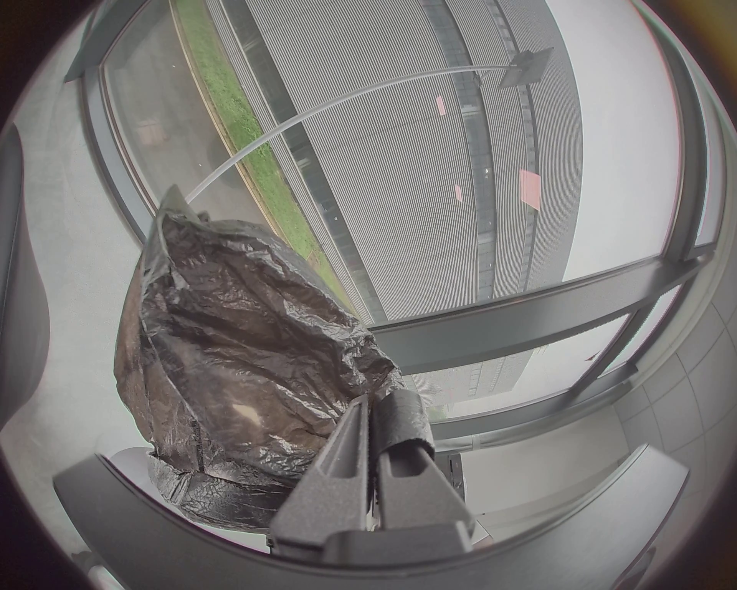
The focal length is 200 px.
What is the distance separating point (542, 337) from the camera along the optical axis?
1.436 feet

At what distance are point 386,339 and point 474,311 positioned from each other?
0.975 feet

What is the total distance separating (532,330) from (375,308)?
1.539ft

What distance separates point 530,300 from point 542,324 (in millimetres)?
96

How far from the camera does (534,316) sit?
485 millimetres

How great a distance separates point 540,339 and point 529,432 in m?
1.729

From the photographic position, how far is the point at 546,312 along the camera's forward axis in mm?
474

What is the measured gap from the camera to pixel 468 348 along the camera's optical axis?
1.705 feet

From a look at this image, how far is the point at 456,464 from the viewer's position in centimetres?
129.2

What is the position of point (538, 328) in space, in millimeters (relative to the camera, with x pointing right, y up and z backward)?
(484, -88, -455)

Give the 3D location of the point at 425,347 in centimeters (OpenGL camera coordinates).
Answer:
(17.0, -15.0, -57.3)

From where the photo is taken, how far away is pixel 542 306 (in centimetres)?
48.8

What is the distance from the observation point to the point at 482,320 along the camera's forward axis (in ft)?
1.829

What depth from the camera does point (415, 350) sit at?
0.578 metres

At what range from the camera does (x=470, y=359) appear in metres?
0.516

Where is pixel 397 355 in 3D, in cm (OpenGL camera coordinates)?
(8.8, -17.6, -58.9)
